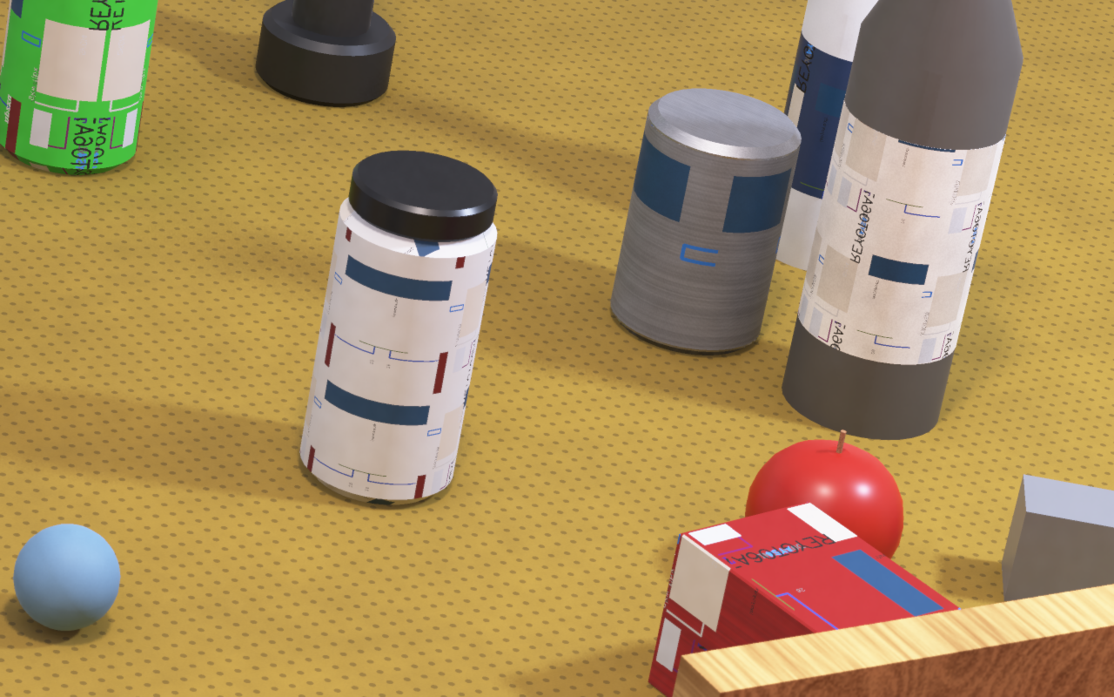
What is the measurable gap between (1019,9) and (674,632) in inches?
35.02

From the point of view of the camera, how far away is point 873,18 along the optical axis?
6.567ft

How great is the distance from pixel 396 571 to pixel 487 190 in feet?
0.55

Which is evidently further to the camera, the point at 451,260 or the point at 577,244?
the point at 577,244

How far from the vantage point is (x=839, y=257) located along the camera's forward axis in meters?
2.03

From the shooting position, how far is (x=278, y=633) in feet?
5.92

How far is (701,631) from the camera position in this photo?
5.869 ft

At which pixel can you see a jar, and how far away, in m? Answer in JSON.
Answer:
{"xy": [399, 327], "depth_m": 1.875}

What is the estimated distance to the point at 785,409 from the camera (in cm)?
207.1

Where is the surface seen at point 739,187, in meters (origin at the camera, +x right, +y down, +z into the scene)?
(0.085, -0.075, 2.065)

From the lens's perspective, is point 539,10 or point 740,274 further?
point 539,10

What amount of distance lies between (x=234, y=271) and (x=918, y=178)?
33.6 centimetres

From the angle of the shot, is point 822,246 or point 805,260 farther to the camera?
point 805,260

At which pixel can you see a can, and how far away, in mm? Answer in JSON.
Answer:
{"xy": [705, 221], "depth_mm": 2072}

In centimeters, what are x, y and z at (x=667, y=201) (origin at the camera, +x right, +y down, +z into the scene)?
(5.2, -6.9, 207.6)

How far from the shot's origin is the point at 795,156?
208.3cm

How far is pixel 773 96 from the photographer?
7.926 feet

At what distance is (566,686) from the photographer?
1807mm

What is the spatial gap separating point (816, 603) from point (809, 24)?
497 mm
